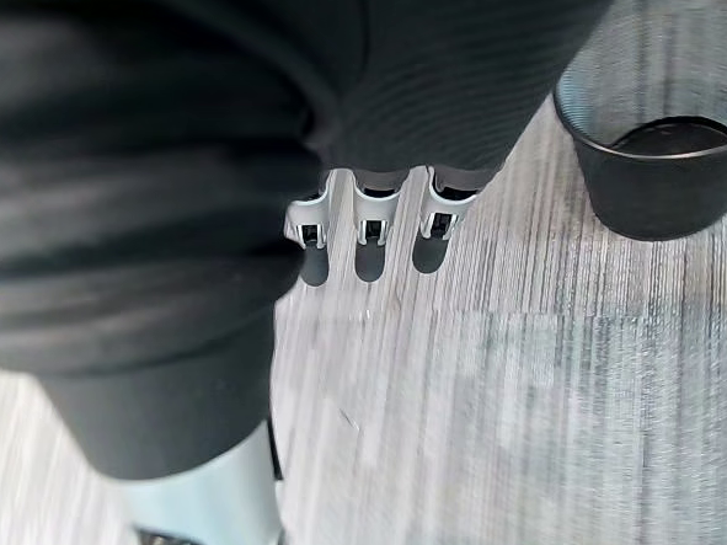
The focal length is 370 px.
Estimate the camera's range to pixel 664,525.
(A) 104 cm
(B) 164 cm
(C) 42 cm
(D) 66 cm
(C) 42 cm
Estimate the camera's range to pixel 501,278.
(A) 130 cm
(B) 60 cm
(B) 60 cm
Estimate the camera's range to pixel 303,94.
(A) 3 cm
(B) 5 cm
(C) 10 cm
(B) 5 cm
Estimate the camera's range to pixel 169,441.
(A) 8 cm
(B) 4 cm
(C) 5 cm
(C) 5 cm
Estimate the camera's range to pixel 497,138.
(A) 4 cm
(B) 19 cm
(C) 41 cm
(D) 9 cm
(D) 9 cm
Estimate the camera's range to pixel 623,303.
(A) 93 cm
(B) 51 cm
(B) 51 cm
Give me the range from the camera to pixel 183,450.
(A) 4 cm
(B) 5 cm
(B) 5 cm
